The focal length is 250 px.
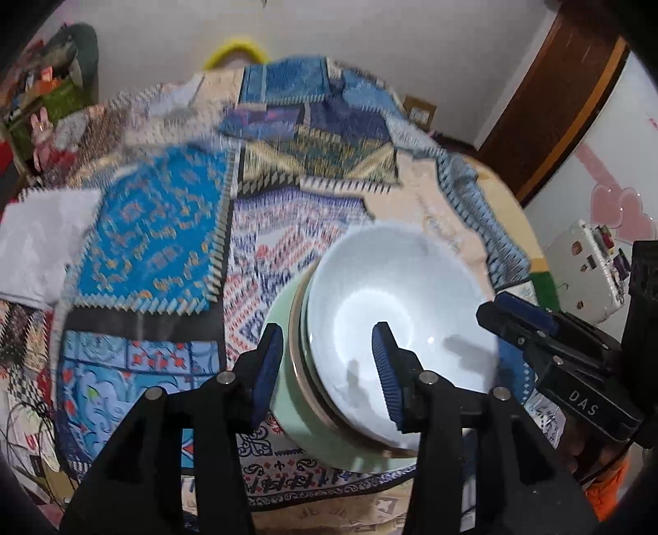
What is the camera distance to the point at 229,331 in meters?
0.202

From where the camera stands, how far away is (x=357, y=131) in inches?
18.63

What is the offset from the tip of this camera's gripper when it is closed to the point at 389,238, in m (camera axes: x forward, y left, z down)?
(0.037, -0.041, -0.054)

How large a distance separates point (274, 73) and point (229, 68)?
0.818 metres

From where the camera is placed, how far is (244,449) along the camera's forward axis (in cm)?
14.6

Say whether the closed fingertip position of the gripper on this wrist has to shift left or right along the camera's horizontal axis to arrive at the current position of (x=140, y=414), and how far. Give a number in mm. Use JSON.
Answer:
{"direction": "left", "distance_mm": 58}

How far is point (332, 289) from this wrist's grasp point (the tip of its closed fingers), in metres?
0.031

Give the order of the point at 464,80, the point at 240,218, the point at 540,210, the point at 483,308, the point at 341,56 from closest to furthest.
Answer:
the point at 483,308 → the point at 240,218 → the point at 540,210 → the point at 341,56 → the point at 464,80

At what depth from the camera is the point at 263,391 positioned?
8.0cm

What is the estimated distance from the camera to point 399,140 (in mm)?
506

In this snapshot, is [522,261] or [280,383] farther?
[522,261]

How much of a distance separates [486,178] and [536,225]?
1.024 meters

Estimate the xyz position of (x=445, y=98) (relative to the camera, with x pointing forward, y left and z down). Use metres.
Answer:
(1.518, -0.911, -1.323)

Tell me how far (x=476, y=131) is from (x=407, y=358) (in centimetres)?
258.1

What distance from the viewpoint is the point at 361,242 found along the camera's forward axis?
156 millimetres

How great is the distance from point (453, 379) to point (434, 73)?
1973mm

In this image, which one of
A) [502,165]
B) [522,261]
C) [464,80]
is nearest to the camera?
[522,261]

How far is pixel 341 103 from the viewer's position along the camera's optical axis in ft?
1.759

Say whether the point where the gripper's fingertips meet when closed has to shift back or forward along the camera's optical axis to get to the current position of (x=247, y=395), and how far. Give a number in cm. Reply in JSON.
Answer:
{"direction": "back", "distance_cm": 5.9}

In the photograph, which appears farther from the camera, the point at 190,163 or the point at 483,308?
the point at 190,163

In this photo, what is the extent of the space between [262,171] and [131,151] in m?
0.350

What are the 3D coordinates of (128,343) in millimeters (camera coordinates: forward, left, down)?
(166, 182, 70)

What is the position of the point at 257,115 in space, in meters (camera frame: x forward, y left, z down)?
(0.402, 0.137, -0.285)

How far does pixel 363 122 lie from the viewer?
1.627ft

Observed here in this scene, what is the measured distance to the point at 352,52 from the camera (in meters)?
1.128

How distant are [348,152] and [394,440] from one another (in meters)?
0.367

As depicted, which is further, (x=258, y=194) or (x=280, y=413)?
(x=258, y=194)
